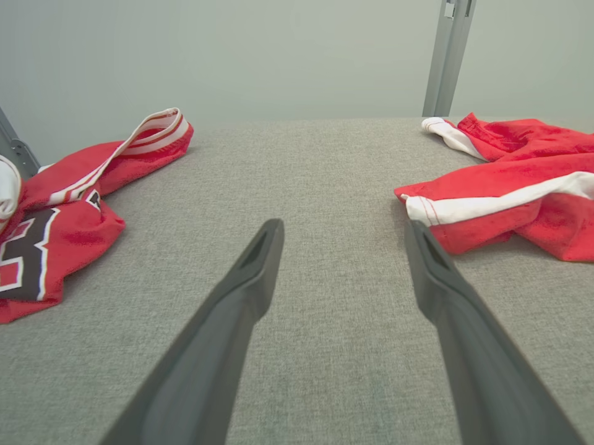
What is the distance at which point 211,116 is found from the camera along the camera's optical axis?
715 millimetres

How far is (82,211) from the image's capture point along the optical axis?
0.23 m

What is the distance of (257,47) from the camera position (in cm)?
62.3

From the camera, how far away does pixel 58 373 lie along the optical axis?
0.580 feet

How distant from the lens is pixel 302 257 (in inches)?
8.53

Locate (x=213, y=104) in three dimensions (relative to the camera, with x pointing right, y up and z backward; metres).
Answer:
(-0.187, 0.269, -0.701)

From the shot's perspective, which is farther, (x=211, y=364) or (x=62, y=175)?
(x=62, y=175)

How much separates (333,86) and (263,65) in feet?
0.51

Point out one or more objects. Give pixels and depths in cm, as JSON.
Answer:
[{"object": "garment", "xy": [589, 203], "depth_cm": 18.3}, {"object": "jersey", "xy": [69, 229], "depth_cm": 22.1}]

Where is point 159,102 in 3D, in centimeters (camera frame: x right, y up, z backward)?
(-30.7, 27.0, -70.2)

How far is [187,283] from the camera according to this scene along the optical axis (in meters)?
0.21

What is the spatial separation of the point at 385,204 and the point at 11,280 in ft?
0.86

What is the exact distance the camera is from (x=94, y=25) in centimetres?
60.6

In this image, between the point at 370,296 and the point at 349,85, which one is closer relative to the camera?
the point at 370,296

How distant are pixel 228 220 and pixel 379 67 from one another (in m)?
0.56

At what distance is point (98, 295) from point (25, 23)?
0.71 metres

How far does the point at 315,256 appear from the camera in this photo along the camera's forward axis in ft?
0.71

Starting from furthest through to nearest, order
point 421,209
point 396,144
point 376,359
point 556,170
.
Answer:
point 396,144 → point 556,170 → point 421,209 → point 376,359
